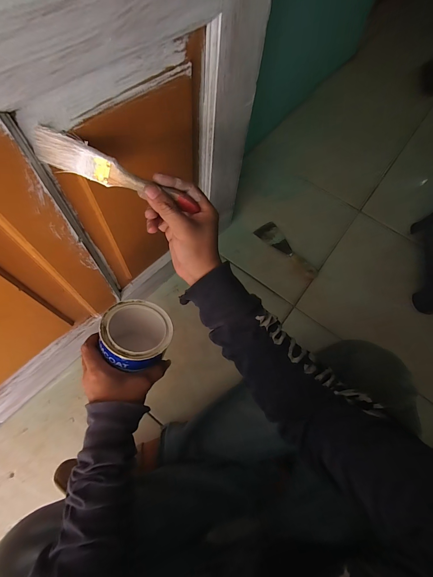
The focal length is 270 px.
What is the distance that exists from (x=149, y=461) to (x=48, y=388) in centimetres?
27.2

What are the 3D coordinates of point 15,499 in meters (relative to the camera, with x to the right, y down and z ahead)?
(-0.368, 0.387, 0.497)

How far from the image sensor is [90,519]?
0.913 ft

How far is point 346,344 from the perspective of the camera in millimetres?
439

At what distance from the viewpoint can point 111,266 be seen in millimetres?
489

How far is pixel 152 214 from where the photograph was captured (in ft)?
1.021

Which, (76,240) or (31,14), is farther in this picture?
(76,240)

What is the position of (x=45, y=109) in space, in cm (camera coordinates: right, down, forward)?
(-15.7, -16.4, 24.8)

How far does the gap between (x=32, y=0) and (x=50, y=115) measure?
7.9 cm

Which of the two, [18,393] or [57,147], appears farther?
[18,393]

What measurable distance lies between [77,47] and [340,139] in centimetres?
102.5

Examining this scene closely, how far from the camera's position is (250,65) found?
401 mm

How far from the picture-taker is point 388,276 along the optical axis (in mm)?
759

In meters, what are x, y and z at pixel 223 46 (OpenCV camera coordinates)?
(0.009, -0.304, 0.340)

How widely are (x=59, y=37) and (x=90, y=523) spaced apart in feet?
1.459

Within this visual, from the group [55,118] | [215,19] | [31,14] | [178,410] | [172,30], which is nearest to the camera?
[31,14]

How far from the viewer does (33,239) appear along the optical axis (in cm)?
31.5

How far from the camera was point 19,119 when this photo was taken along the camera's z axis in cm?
24.0

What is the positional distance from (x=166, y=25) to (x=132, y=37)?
45mm

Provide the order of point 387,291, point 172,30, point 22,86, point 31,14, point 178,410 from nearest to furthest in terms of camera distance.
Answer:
point 31,14 < point 22,86 < point 172,30 < point 178,410 < point 387,291

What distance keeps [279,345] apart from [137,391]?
0.192 metres

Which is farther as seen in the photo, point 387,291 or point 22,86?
point 387,291

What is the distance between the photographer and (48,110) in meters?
0.250
